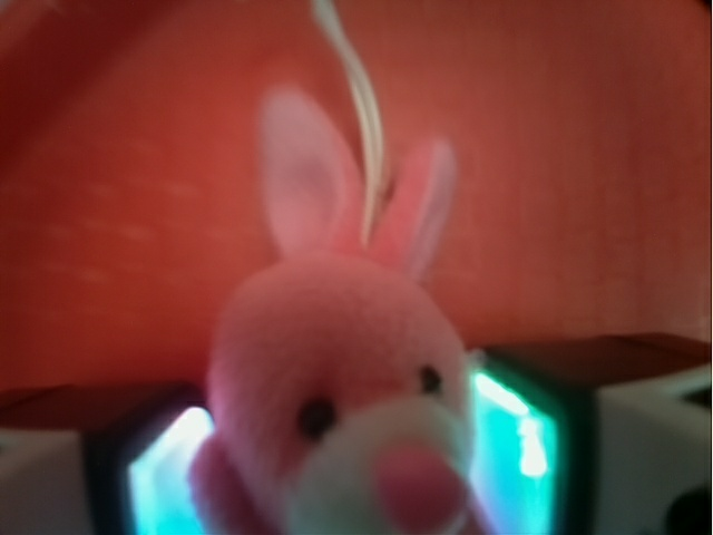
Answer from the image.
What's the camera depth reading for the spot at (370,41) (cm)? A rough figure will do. Roughly 7 cm.
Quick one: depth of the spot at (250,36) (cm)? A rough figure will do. 7 cm or so.
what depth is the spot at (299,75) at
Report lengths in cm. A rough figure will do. The depth is 7 cm.
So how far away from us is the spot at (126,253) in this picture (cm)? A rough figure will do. Roughly 7 cm from the viewpoint.
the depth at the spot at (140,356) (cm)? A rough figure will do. The spot at (140,356) sits about 7 cm away.
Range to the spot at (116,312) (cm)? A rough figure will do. About 7 cm from the camera.
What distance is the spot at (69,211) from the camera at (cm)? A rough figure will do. Roughly 7 cm from the viewpoint.
